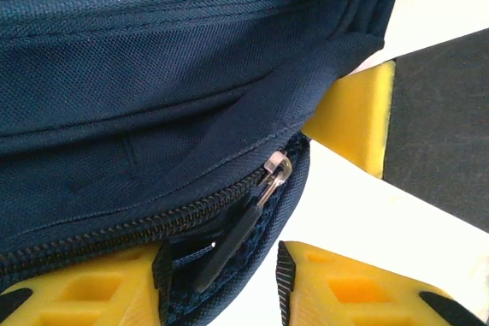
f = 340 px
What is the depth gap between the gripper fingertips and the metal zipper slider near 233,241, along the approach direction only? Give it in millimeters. Estimated 9 mm.
